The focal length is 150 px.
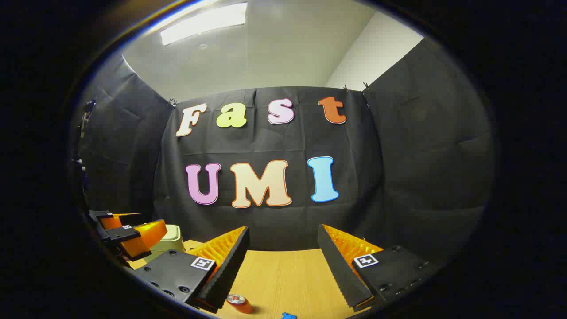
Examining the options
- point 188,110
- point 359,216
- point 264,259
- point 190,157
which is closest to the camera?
point 264,259

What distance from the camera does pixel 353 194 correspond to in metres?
0.765

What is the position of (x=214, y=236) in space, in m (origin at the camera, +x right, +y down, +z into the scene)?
(-0.418, 0.459, 0.784)

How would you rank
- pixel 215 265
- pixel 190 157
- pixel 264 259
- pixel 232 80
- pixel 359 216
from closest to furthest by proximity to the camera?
pixel 215 265 < pixel 264 259 < pixel 359 216 < pixel 190 157 < pixel 232 80

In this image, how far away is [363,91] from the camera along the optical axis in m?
0.951

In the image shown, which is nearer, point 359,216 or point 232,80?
point 359,216

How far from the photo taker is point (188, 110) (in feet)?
3.347

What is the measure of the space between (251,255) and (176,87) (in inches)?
100.59

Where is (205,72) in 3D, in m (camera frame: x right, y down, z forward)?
(-1.002, -1.554, 1.304)

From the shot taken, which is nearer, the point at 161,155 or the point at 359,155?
the point at 359,155

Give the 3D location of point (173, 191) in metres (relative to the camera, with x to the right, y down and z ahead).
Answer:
(-0.778, 0.145, 0.859)

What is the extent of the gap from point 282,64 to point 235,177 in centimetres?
185.9

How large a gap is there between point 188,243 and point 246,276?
22.94 inches

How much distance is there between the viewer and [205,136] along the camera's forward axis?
36.99 inches

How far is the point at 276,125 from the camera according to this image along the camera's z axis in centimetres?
93.8

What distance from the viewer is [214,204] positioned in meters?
0.818

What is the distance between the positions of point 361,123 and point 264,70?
5.250 ft

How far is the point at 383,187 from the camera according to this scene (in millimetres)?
778

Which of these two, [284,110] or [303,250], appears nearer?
[303,250]

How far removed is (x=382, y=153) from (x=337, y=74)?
1525mm

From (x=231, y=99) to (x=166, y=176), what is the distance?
2.924ft

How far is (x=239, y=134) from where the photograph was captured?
0.926 meters

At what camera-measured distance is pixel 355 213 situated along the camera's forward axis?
2.450 feet
